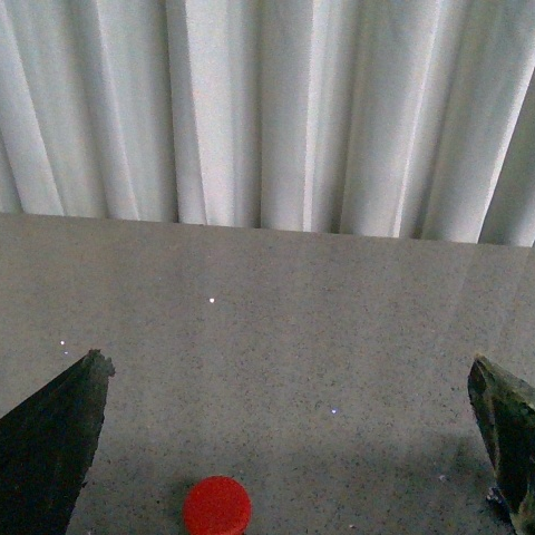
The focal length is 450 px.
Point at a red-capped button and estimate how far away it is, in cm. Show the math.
Pixel: (217, 504)
Edges: (183, 505), (251, 505)
Apparent size = 251 - 183 = 68 px
Physical size ≈ 3.7 cm
Depth = focal length * physical size / apparent size = 450 * 3.7 / 68 = 24.5 cm
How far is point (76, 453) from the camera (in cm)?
8.5
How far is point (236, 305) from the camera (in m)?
0.535
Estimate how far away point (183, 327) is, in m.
0.498
